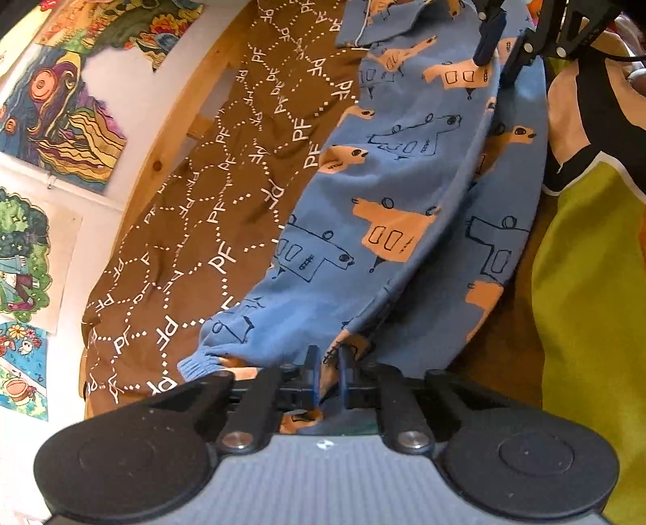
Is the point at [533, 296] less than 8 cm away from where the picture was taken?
no
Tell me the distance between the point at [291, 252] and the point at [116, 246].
approximately 42.8 cm
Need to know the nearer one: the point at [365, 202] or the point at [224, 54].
the point at [365, 202]
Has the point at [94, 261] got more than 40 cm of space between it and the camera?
yes
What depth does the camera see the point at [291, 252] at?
approximately 27.5 cm
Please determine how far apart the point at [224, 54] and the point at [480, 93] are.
approximately 58.8 cm
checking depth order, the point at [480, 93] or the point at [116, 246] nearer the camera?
the point at [480, 93]
